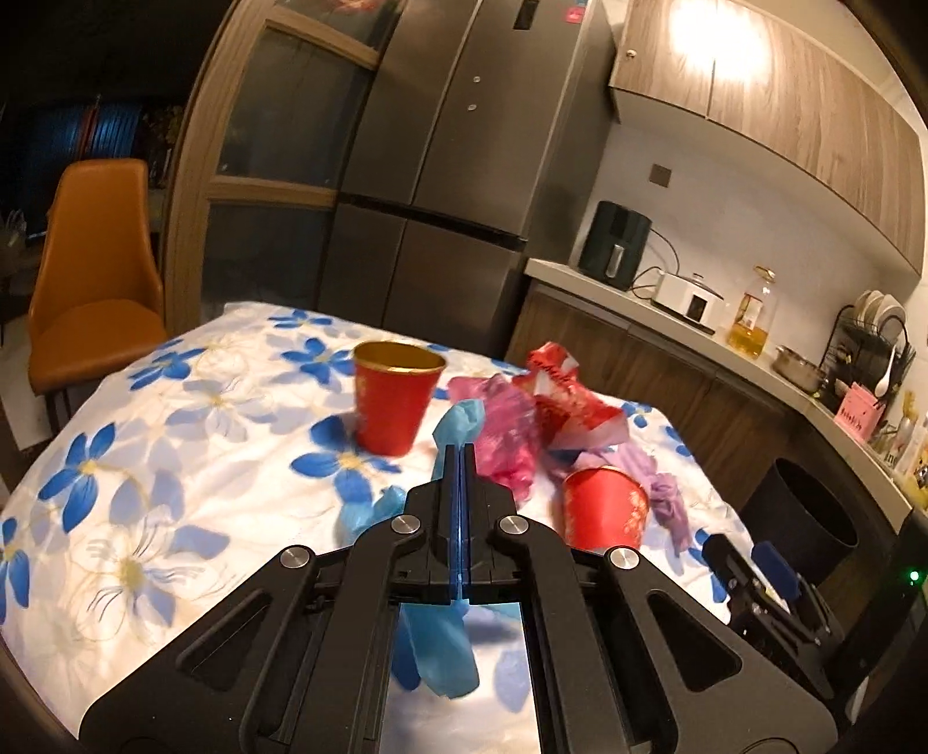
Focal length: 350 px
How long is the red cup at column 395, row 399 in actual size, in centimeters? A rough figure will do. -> 10 cm.
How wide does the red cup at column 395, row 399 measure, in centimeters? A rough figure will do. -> 6 cm.
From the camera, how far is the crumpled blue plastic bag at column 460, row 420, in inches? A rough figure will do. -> 5 in.
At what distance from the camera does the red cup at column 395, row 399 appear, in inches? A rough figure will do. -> 10 in.
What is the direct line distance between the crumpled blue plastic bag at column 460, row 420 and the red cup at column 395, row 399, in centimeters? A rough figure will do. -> 14 cm.
